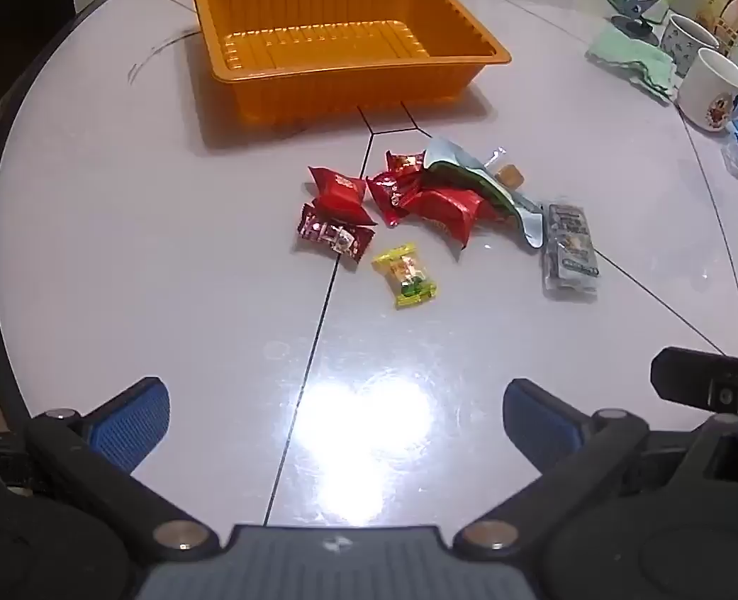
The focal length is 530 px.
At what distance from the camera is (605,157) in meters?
0.50

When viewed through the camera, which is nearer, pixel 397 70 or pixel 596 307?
pixel 596 307

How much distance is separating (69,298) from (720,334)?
531mm

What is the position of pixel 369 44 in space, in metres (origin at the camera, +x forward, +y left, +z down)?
(0.540, -0.003, -0.283)

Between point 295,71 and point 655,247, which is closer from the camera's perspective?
point 295,71

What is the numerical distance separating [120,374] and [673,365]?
305 millimetres

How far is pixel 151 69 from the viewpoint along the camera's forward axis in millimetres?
475

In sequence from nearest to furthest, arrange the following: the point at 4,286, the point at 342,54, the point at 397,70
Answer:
1. the point at 4,286
2. the point at 397,70
3. the point at 342,54

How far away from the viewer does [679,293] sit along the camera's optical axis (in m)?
0.41

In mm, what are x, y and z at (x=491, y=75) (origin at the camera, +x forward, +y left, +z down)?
(546, -141, -249)

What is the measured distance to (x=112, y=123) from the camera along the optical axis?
0.43 m

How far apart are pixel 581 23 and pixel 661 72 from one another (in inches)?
6.28

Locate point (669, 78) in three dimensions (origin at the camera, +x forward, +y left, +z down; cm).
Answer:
(58.7, -41.4, -28.8)

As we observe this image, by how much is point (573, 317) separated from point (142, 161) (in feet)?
1.22

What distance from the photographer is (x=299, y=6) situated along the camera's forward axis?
1.722ft

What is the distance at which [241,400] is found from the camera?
317 millimetres

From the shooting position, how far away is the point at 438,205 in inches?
15.43

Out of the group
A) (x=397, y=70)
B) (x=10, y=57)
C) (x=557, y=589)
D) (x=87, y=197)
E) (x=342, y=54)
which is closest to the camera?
(x=557, y=589)

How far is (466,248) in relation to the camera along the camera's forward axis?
40.5 centimetres

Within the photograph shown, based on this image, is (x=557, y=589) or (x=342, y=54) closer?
(x=557, y=589)

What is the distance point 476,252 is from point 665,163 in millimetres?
295

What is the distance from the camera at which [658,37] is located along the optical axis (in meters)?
0.71

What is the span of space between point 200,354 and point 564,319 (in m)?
0.26
